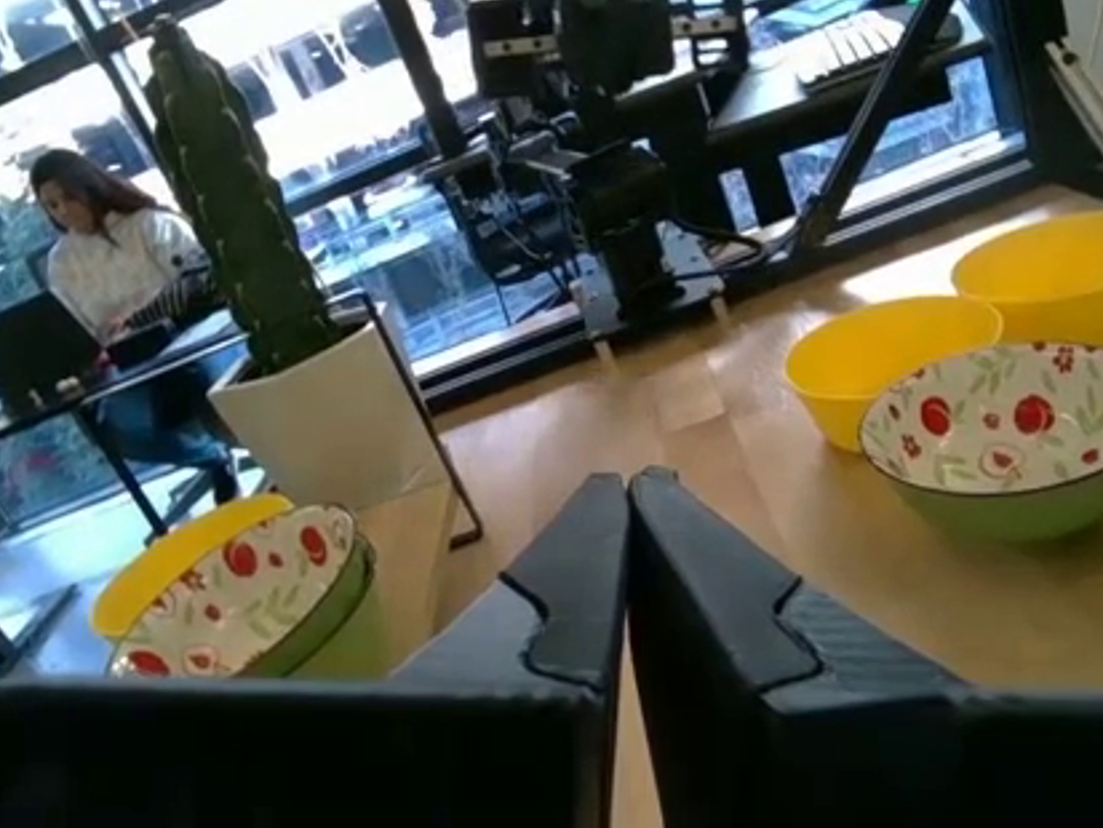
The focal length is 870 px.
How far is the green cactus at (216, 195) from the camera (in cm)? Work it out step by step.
Physical size ~ 5.9 cm
Edge pixels: (184, 210), (267, 174)
Apparent size = sqrt((267 - 184)**2 + (210 - 174)**2) = 90 px
Depth = focal length * physical size / apparent size = 870 * 5.9 / 90 = 57.0 cm
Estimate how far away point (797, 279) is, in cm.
74.5
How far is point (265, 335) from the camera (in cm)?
59.9
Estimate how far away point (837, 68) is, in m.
1.110
